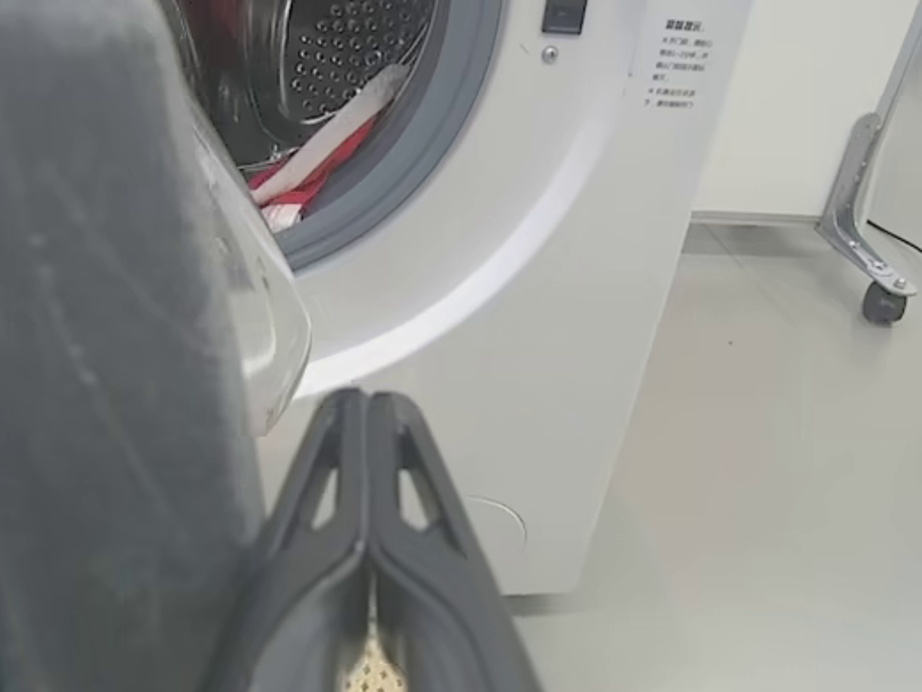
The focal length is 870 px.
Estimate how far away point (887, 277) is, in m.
1.034
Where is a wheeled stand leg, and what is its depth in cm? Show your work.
Pixel: (890, 291)
Edges: (846, 151), (878, 323)
Apparent size = sqrt((878 - 846)^2 + (323 - 151)^2) = 175 px
True size: about 22.0 cm
Depth = focal length * true size / apparent size = 870 * 22.0 / 175 = 109.4 cm
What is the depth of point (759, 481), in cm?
78.1
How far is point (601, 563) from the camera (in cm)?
67.9
